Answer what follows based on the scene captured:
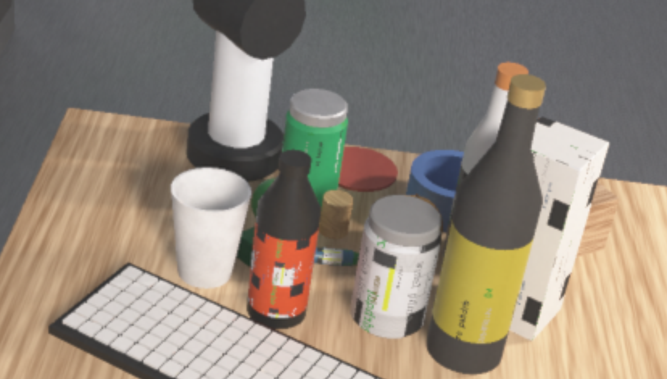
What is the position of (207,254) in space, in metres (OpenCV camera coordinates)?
(-0.127, 0.065, 1.286)

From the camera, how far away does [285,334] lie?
1.250m

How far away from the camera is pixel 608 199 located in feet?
4.682

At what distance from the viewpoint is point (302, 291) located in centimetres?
126.2

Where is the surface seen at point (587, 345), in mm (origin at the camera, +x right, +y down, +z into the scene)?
(256, 158, 1319)

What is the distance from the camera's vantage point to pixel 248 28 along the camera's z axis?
1.379 meters

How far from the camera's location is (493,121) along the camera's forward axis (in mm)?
1317

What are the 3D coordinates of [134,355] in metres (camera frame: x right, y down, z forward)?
(-0.186, 0.155, 1.191)

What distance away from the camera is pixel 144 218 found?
4.616 ft

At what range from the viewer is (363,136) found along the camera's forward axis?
2960 millimetres

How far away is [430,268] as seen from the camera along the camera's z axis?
1.251 meters

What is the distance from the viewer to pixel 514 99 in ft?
3.683
